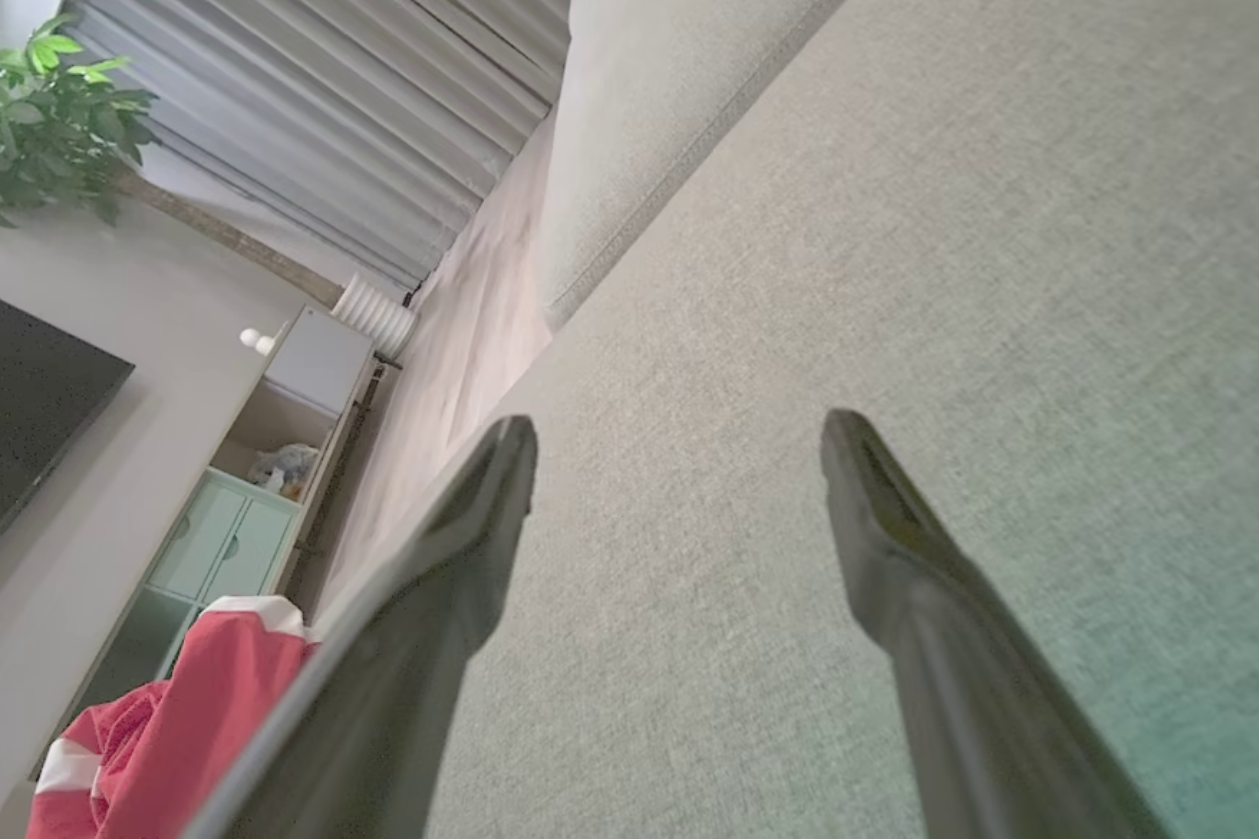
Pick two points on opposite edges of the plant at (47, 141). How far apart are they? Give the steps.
Actual span ≈ 72.2 cm
Opposite edges: (44, 24), (50, 206)
Span in pixels = √((50 − 44)² + (206 − 24)²) = 182 px
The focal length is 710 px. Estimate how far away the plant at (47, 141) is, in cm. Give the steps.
Depth = focal length × actual span ÷ span in pixels = 710 × 72.2 ÷ 182 = 281.7 cm
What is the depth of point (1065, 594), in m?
0.131
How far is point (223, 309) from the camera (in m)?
3.146
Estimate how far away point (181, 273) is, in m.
3.122
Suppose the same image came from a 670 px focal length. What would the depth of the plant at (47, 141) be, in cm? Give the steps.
Depth = focal length × actual span ÷ span in pixels = 670 × 72.2 ÷ 182 = 265.8 cm
